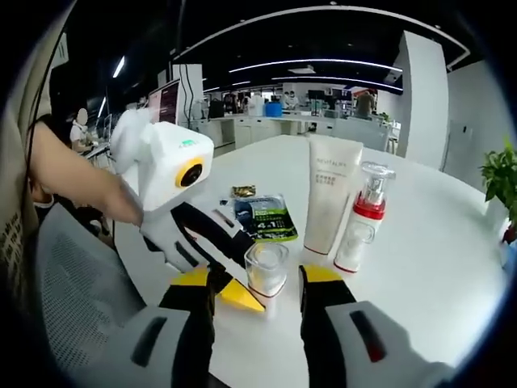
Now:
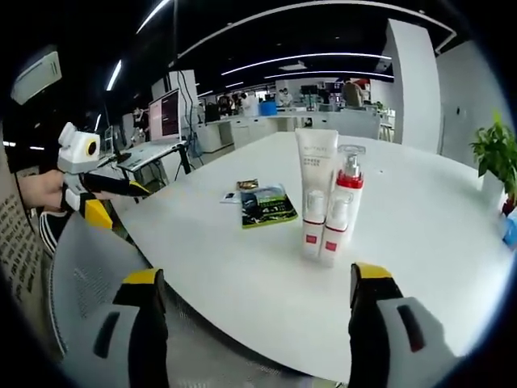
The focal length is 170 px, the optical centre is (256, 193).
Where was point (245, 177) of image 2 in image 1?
[242, 182]
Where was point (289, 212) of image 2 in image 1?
[288, 230]
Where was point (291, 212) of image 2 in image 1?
[290, 230]
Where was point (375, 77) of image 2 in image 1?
[383, 88]
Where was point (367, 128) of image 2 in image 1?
[373, 139]
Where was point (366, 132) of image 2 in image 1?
[372, 143]
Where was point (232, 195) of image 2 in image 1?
[225, 202]
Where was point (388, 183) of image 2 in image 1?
[396, 203]
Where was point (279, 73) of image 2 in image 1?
[287, 75]
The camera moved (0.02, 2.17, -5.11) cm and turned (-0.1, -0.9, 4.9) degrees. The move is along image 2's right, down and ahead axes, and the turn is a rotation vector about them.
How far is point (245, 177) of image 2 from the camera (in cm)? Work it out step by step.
Same point in image 1: (242, 182)
Lens distortion: small
With the camera's turn undone = (242, 182) rotated by (0.1, 0.9, -4.9) degrees = (244, 183)
Parallax in y = 183 - 177 = 6 px, too small to triangulate
Depth ≈ 55.9 cm
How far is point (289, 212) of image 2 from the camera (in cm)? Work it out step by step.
Same point in image 1: (288, 230)
Lens distortion: small
With the camera's turn undone = (288, 230) rotated by (0.1, 0.9, -4.9) degrees = (294, 227)
Parallax in y = 227 - 212 = 15 px
Pixels from centre = 227 - 193 = 34 px
Depth = (focal length * move down - pixels from centre * move ahead) / parallax = (170 * 2.17 - 34 * (-5.11)) / 15 = (368.9 - (-173.74)) / 15 = 542.64 / 15 = 36.2 cm
